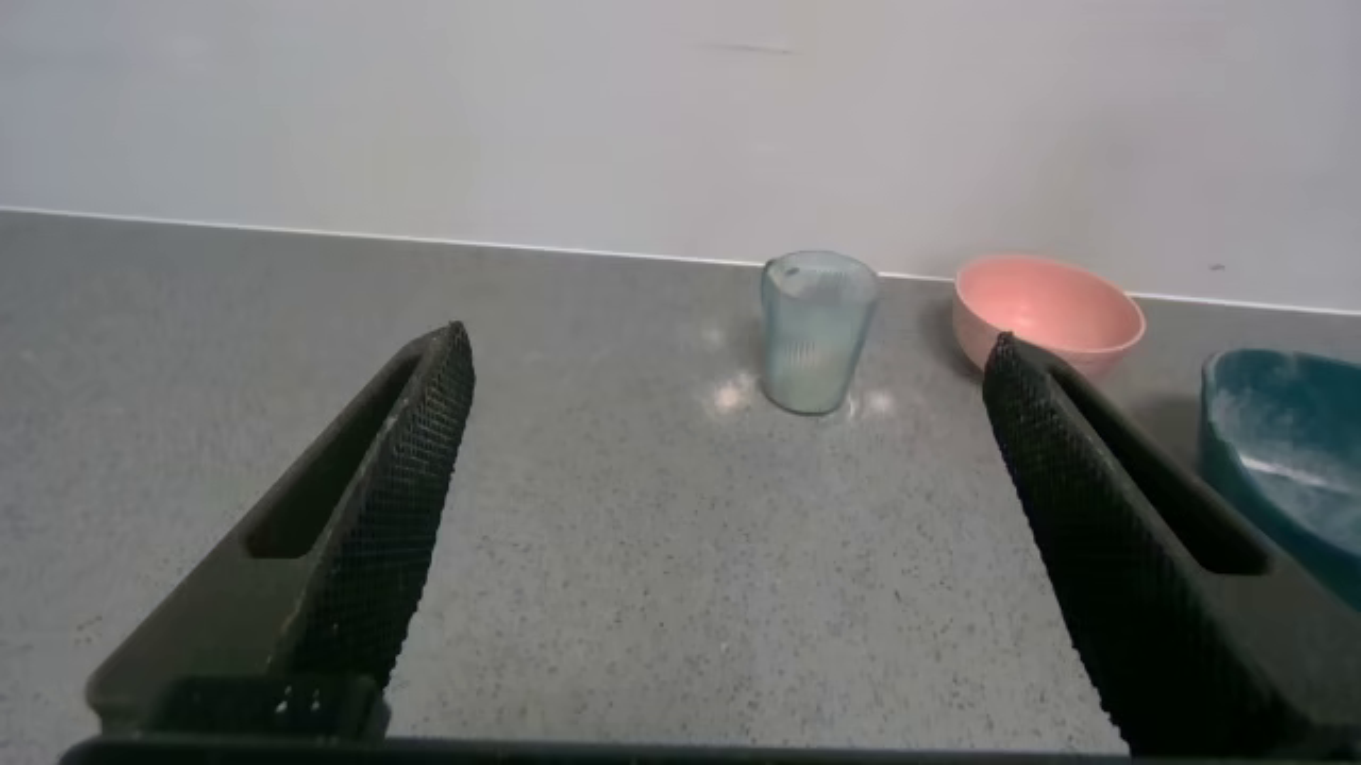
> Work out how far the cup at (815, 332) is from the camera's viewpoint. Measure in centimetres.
51 centimetres
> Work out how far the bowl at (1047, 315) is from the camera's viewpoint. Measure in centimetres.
61 centimetres
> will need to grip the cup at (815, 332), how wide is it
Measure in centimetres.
8 centimetres
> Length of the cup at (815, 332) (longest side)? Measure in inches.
5 inches
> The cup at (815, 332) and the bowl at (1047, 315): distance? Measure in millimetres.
248 millimetres
